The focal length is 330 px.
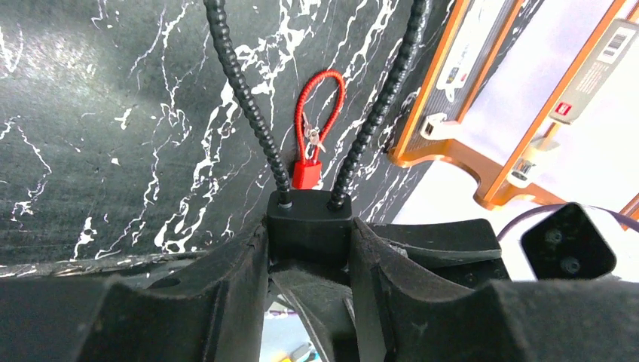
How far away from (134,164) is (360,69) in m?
0.250

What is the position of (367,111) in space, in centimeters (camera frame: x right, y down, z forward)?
(6.9, -9.4, 42.0)

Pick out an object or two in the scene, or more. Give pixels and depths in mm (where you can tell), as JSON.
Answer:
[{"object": "red cable", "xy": [307, 170]}, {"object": "black beaded cable shackle", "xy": [242, 90]}, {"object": "black padlock", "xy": [309, 215], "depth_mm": 126}]

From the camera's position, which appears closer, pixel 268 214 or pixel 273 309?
pixel 268 214

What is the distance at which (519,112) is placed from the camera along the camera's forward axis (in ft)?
2.063

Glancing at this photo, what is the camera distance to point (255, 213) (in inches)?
15.21

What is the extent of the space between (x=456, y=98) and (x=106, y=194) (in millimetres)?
491

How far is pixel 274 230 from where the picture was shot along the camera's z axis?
12.8cm

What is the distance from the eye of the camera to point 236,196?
34.9 centimetres

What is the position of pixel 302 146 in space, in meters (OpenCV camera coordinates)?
(-0.012, -0.042, 0.363)

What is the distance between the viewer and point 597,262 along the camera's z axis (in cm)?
16.0

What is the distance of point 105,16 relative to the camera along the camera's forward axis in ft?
0.614

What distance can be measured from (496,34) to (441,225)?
1.489ft

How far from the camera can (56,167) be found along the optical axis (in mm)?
216

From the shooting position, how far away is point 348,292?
13.6 centimetres

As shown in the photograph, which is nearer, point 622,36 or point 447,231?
point 447,231

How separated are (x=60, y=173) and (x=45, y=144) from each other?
0.024m

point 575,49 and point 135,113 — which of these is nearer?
point 135,113
